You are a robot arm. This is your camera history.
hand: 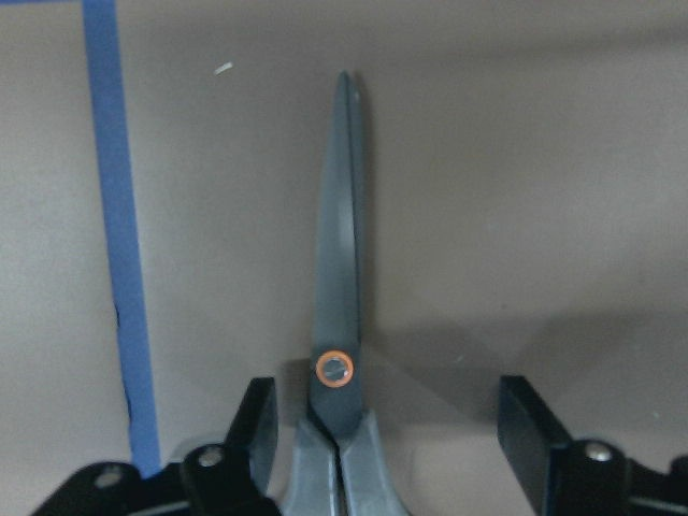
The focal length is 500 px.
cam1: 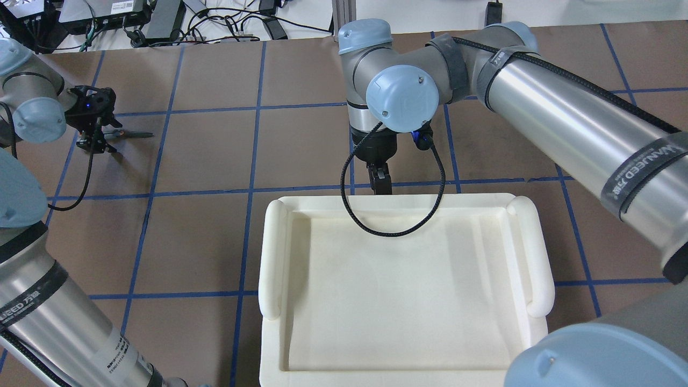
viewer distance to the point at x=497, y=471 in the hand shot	6.0 inches.
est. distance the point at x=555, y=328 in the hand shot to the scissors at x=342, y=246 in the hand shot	2.7 inches.
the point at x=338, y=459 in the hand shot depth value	6.0 inches.
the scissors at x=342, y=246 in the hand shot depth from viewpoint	5.7 inches.
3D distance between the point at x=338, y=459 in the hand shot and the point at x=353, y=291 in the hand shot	2.1 inches.
